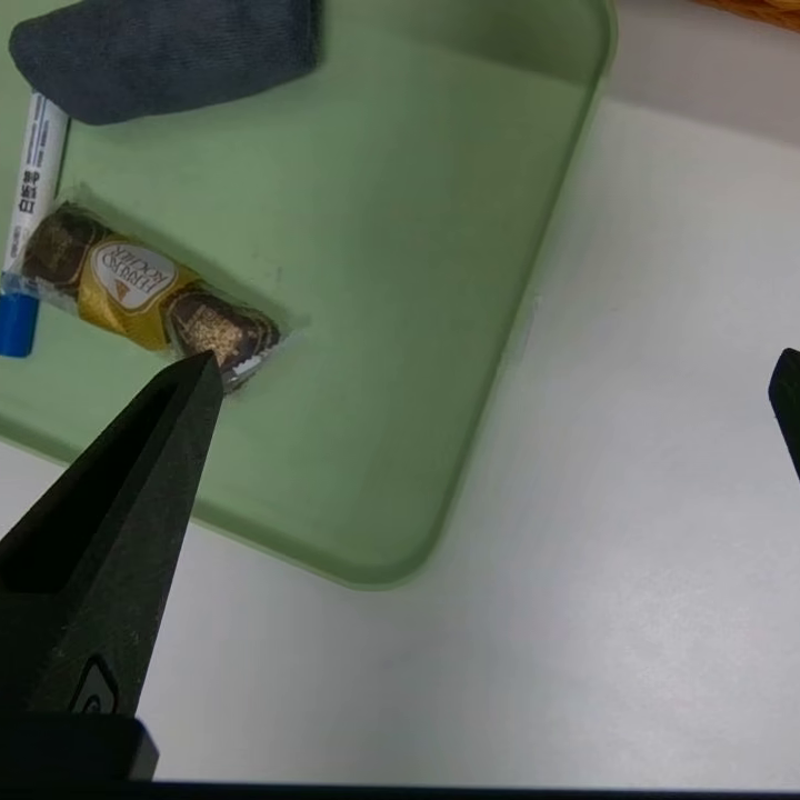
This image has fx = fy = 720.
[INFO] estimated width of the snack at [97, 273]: 1.5 inches
